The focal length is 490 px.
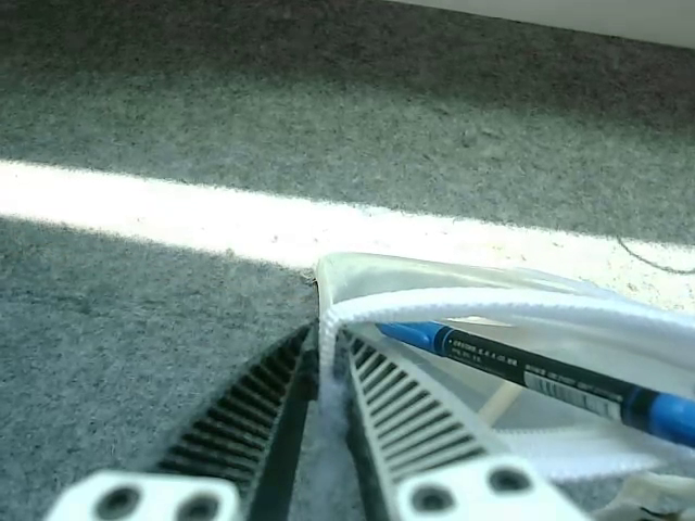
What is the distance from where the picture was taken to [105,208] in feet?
0.927

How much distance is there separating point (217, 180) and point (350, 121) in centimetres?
9.8

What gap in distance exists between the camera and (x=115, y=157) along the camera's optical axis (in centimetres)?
29.5

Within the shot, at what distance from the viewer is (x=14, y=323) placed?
9.97 inches

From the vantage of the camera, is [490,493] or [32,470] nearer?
[490,493]

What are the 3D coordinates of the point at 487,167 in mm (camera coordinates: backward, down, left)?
(-334, -61, -95)

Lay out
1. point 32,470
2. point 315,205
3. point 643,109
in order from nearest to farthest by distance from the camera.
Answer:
point 32,470 < point 315,205 < point 643,109

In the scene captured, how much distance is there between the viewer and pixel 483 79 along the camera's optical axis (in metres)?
0.362

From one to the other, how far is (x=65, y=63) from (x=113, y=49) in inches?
1.20

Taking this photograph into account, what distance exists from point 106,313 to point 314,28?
0.785 ft

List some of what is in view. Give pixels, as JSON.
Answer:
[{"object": "clear pouch", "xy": [468, 284]}, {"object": "blue pen", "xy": [521, 369]}]

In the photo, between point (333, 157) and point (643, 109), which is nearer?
point (333, 157)

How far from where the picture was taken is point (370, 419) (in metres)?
0.093

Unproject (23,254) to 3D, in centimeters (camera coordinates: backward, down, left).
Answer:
(-26.6, -0.2, 17.5)

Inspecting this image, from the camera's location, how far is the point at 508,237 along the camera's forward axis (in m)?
0.318

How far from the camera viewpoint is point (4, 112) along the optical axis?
29.5cm

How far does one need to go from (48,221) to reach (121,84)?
0.101 meters

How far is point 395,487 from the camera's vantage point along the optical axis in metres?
0.077
